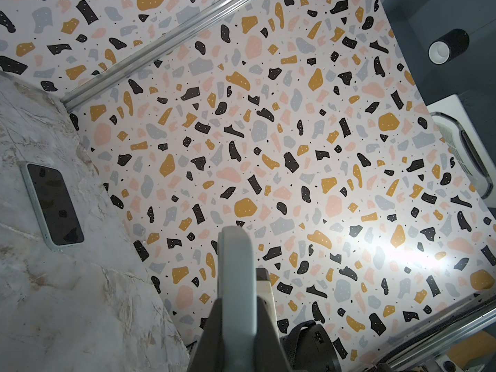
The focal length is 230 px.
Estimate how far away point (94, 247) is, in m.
0.467
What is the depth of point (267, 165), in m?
0.693
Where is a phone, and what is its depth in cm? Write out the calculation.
Pixel: (43, 179)
Edges: (38, 164), (66, 246)
Apparent size = sqrt((66 - 38)**2 + (246 - 164)**2) = 87 px
Real size ~ 15.1 cm
Distance = focal length * real size / apparent size = 230 * 15.1 / 87 = 39.9 cm
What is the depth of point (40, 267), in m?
0.342
